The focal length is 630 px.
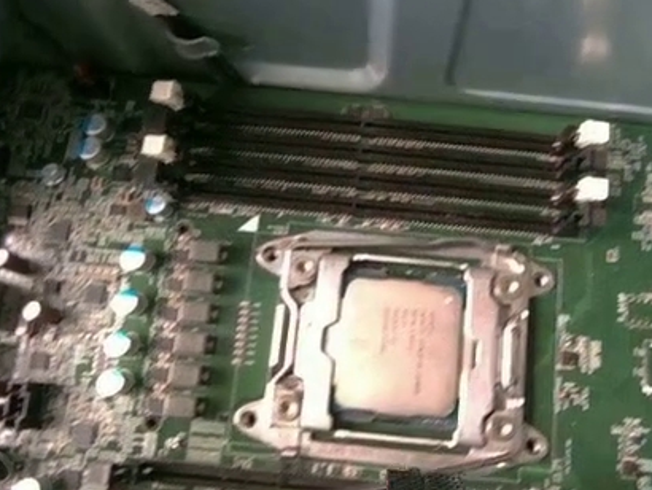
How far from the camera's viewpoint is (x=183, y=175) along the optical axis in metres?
0.225

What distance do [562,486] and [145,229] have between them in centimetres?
16.6

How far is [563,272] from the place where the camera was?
21.3 cm

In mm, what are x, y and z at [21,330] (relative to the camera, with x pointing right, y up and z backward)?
(-102, -29, -220)

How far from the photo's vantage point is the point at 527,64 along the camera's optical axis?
20.2cm

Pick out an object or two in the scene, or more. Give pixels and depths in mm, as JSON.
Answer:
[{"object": "chip", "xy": [398, 336], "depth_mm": 205}]

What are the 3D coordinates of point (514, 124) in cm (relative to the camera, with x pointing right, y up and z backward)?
(6.9, 4.4, -22.7)

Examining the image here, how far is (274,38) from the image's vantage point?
216mm

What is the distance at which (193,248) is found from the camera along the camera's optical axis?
21.8 centimetres

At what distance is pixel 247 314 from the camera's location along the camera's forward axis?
0.715ft

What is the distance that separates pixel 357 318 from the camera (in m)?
0.208

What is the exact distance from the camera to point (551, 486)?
0.198 metres

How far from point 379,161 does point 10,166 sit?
13.3 cm

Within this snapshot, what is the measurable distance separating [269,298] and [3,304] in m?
0.091

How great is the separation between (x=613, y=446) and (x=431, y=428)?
61 mm

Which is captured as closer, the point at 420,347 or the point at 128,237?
the point at 420,347
